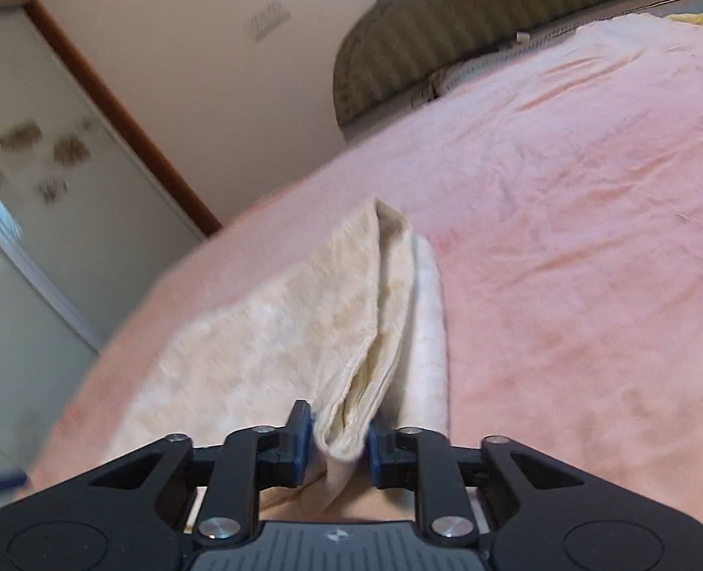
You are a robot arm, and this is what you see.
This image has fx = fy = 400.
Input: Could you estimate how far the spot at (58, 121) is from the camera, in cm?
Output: 120.7
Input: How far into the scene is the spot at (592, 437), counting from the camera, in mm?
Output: 118
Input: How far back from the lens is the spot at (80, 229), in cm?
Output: 116.9
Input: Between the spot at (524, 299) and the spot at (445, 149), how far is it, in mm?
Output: 300
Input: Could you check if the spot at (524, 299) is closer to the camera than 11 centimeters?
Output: no
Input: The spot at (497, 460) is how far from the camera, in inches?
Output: 3.0
